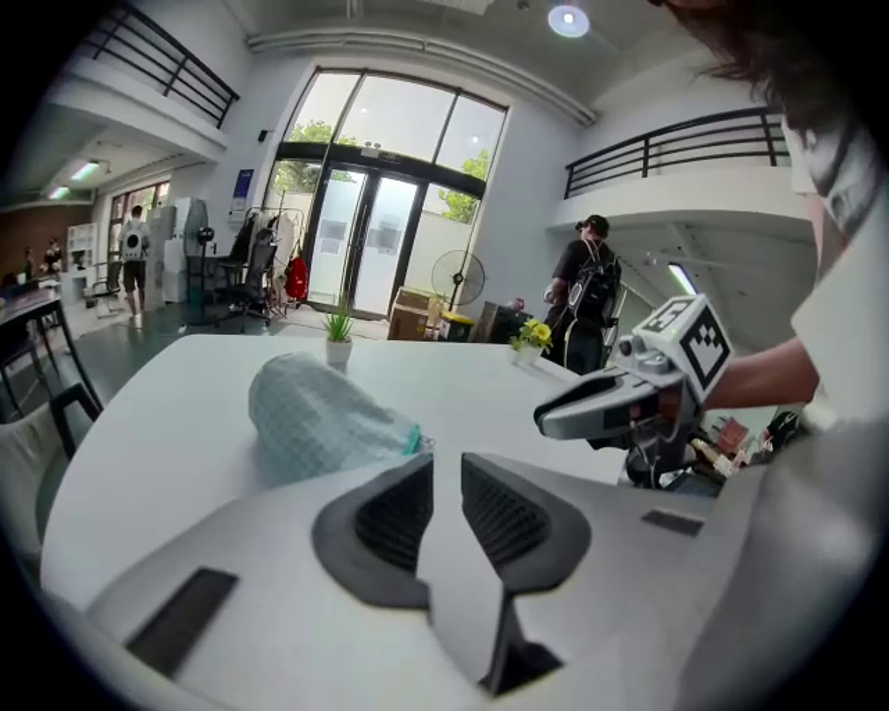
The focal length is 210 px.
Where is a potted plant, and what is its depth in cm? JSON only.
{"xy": [535, 339], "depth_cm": 65.7}
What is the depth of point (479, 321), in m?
3.010
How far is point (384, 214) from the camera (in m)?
2.712
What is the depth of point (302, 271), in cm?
245.6
